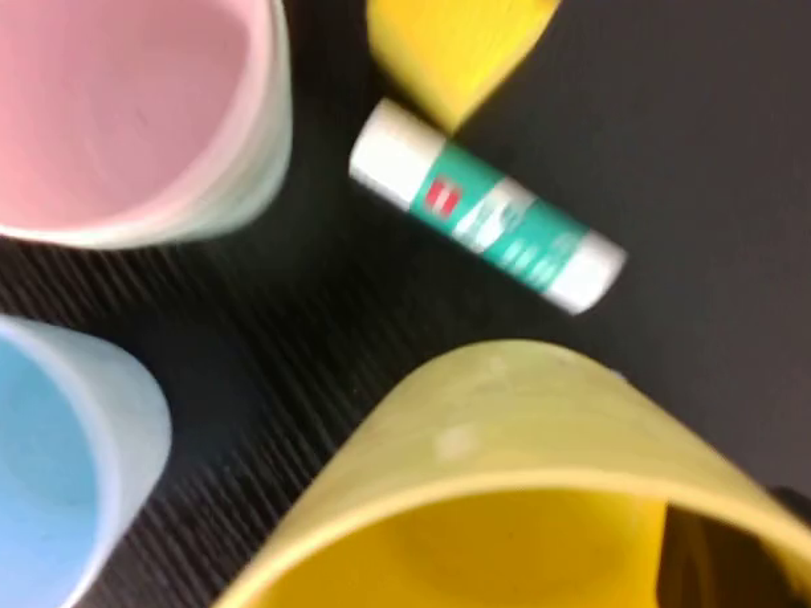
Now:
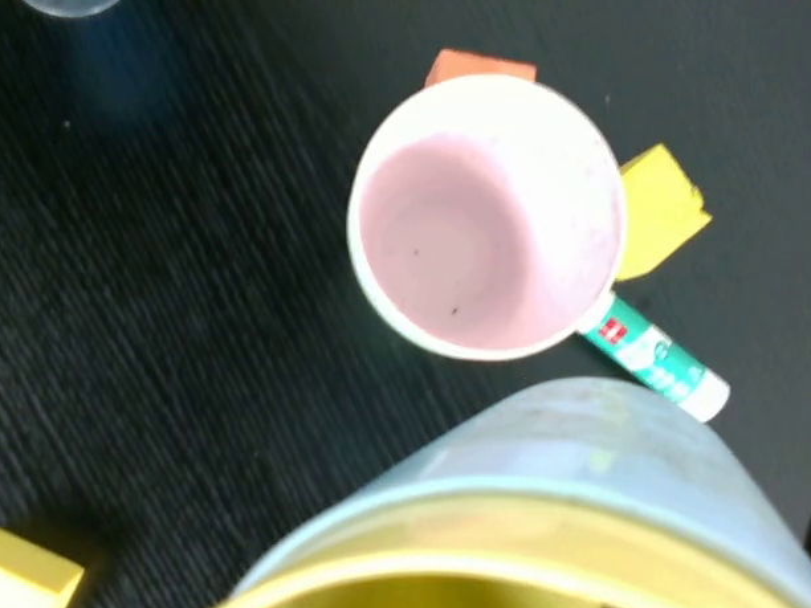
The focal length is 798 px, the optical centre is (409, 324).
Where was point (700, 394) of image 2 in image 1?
[573, 273]
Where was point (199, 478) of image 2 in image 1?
out of view
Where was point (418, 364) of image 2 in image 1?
[197, 272]
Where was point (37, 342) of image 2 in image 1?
out of view
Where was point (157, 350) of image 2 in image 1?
out of view
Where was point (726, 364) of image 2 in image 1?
[620, 231]
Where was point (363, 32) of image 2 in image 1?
out of view
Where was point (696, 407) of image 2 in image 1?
[569, 291]
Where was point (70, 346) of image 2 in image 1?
out of view
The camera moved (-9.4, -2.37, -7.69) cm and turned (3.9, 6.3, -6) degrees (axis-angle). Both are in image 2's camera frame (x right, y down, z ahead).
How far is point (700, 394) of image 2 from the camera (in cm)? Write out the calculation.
In image 1: (573, 273)
Lens distortion: small
Corrected for the turn = (573, 273) rotated by (-3.9, -6.3, 6) degrees = (485, 340)
Shift in x = 485 - 700 = -215 px
Pixels from centre = 485 - 409 = 76 px
Depth = (focal length * move right - pixels from centre * move ahead) / shift = (798 * (-9.4) - 76 * (-7.69)) / (-215) = (-7501.2 - (-584.44)) / (-215) = -6916.76 / (-215) = 32.2 cm
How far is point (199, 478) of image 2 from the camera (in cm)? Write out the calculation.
In image 1: out of view, so can't triangulate
Estimated depth ~ 30.1 cm
